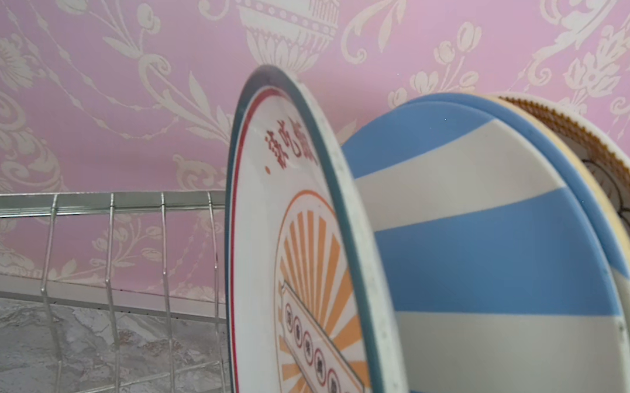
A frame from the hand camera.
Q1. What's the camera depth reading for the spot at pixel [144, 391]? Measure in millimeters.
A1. About 492 mm.

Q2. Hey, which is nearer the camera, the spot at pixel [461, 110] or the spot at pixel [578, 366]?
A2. The spot at pixel [578, 366].

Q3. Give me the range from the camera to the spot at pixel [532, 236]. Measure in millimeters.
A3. About 112 mm.

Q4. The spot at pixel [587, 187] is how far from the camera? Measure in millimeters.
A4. About 99 mm.

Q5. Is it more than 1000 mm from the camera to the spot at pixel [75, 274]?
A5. No.

